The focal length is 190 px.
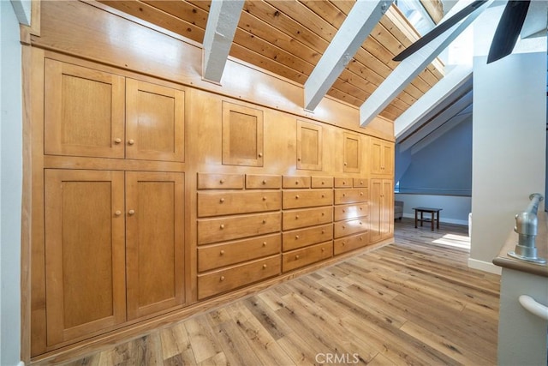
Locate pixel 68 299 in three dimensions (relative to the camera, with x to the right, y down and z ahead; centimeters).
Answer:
(-133, 75, 125)

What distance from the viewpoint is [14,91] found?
3.51 feet

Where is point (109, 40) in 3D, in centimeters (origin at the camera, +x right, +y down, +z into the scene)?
(-116, -100, 136)

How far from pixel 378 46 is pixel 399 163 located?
5298 millimetres

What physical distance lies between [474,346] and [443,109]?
216 inches

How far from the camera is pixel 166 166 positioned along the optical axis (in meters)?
1.55

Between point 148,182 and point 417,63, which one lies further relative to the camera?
point 417,63

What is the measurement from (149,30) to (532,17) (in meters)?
4.02

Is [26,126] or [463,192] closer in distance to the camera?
[26,126]

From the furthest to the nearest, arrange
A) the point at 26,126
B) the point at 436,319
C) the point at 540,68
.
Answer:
the point at 540,68
the point at 436,319
the point at 26,126

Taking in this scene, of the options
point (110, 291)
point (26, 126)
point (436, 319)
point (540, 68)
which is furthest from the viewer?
point (540, 68)

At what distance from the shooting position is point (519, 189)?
2307mm

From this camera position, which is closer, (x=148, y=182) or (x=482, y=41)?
(x=148, y=182)

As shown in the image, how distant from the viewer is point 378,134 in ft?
11.1

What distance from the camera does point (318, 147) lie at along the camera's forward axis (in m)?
2.55

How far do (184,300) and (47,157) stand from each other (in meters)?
1.38

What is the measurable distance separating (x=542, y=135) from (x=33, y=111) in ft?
14.9

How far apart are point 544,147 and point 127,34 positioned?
4.23 m

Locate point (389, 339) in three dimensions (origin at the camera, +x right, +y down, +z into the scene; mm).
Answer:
(832, 1132, 1400)

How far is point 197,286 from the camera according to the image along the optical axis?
1.67 m

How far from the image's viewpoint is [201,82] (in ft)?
5.57

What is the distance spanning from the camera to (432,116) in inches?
197

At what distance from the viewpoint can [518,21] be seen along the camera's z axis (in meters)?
1.47
